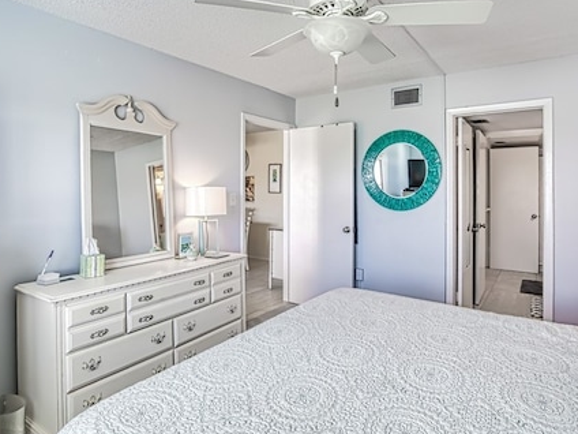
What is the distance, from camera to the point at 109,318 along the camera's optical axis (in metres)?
2.18

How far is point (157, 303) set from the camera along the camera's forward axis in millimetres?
2431

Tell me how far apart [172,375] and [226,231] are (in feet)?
7.44

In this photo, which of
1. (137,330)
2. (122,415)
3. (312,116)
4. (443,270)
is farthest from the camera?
(312,116)

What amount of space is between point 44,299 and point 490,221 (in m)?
6.11

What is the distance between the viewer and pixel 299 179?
4.25 meters

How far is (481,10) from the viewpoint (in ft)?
4.56

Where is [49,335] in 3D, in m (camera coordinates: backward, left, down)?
(-2.02, 1.20, 0.59)

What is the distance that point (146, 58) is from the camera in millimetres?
2781

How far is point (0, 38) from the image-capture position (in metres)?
2.09

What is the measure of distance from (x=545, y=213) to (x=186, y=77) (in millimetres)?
3192

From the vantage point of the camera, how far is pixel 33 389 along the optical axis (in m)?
2.16

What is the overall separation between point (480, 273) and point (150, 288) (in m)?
3.77

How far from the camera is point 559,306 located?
303 centimetres

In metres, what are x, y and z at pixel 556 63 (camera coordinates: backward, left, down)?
(-2.87, -2.19, -1.25)

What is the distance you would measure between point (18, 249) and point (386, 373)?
2.09 meters

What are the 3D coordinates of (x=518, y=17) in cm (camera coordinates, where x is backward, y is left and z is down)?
(-217, -143, -124)

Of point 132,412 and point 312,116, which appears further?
point 312,116

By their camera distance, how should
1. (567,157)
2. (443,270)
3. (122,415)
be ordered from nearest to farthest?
1. (122,415)
2. (567,157)
3. (443,270)

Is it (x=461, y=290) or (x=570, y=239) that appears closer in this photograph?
(x=570, y=239)

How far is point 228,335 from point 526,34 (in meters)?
3.05

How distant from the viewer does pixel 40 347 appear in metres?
2.08

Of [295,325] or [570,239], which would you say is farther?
[570,239]
